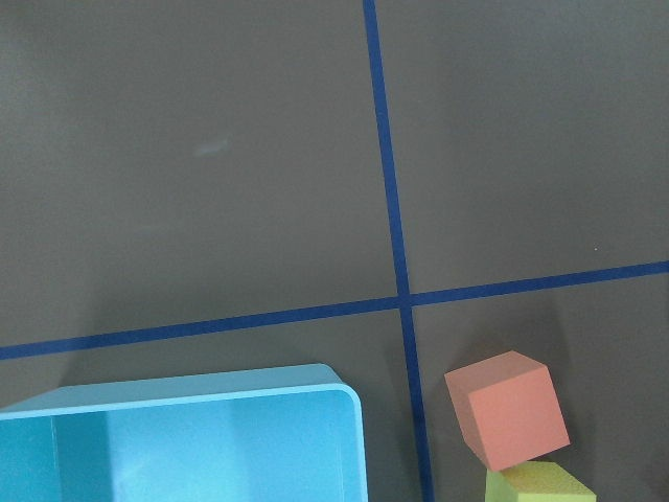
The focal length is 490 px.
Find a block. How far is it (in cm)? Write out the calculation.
Location: (503, 394)
Opposite edges: (490, 357), (524, 461)
Apparent size = sqrt((524 - 490)^2 + (461 - 357)^2) = 109 px
Real size ≈ 8.2 cm
Distance from the camera = focal length * real size / apparent size = 490 * 8.2 / 109 = 36.9 cm
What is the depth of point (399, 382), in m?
0.408
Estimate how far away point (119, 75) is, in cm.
39.3
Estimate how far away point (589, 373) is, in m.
0.419
